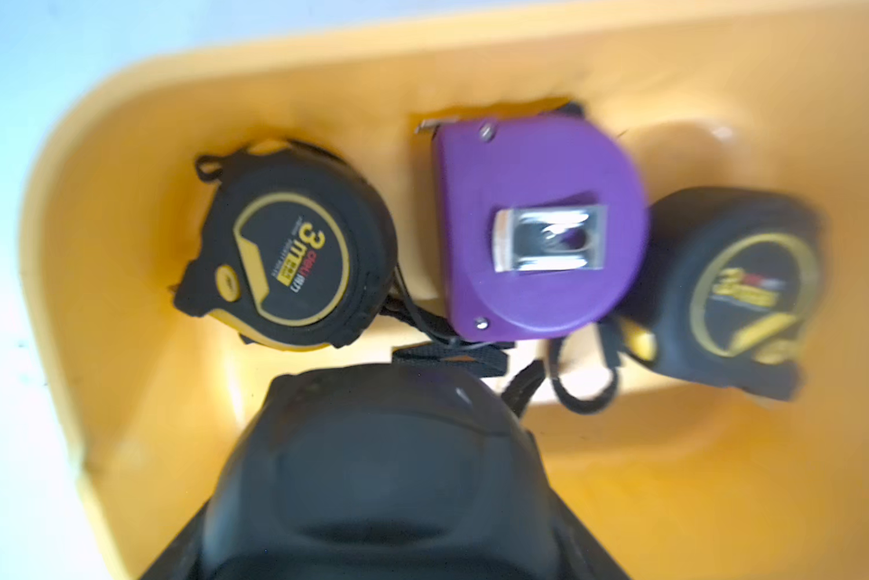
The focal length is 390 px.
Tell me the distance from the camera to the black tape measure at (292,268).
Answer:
Approximately 11.9 cm.
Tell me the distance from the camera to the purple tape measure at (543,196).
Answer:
Approximately 12.1 cm.
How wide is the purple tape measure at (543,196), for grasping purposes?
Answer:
Approximately 6.4 cm.
